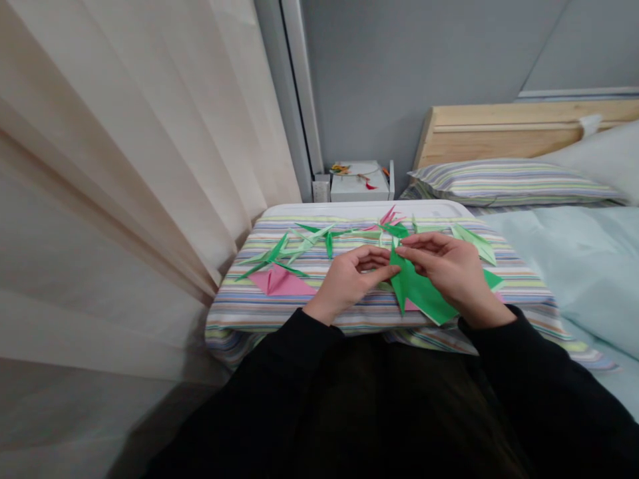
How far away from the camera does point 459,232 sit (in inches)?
14.90

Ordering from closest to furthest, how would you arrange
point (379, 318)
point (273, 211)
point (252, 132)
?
1. point (379, 318)
2. point (252, 132)
3. point (273, 211)

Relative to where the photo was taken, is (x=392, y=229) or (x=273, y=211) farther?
(x=273, y=211)

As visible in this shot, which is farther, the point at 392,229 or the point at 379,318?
the point at 392,229

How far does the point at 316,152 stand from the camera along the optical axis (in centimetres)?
96.4

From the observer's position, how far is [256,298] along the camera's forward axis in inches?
12.42

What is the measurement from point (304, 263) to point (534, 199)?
3.253 ft

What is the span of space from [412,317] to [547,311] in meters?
0.20

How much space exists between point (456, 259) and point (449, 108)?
1147 millimetres

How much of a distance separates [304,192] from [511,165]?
0.83 meters

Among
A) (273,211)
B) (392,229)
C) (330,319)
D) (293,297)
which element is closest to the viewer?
(330,319)

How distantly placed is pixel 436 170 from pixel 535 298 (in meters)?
0.81

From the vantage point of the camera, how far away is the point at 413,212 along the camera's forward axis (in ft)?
1.57

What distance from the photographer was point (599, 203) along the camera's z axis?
0.79m

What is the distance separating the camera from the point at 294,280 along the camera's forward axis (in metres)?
0.34

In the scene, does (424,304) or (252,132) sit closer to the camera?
(424,304)

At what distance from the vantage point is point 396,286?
10.41 inches

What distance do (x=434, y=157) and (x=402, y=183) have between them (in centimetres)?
29.8

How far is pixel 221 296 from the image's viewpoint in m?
0.33

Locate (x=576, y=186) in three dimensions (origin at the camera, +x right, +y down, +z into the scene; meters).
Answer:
(0.986, -0.271, 0.714)

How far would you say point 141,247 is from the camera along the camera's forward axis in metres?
0.25

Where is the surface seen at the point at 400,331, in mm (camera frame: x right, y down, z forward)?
(148, 221, 365)

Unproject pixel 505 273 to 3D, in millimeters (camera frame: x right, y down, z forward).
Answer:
(289, 70, 298)
